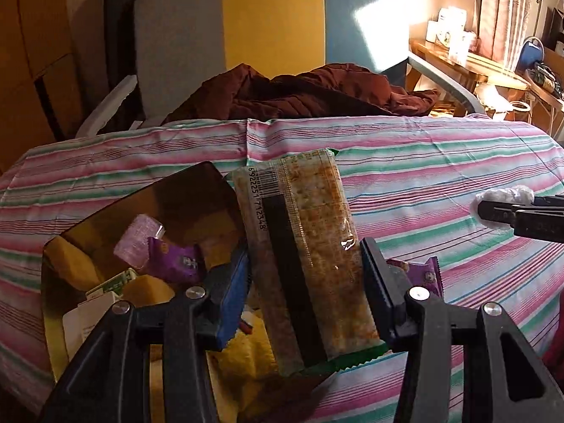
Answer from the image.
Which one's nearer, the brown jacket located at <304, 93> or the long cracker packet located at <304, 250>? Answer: The long cracker packet is nearer.
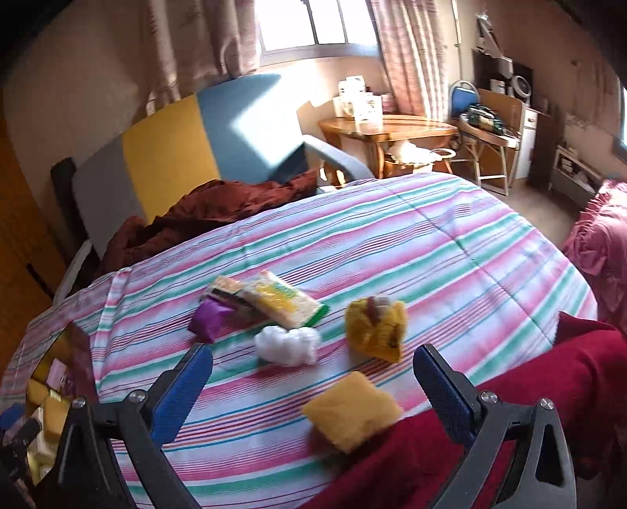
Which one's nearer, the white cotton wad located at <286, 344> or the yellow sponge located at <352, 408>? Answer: The yellow sponge is nearer.
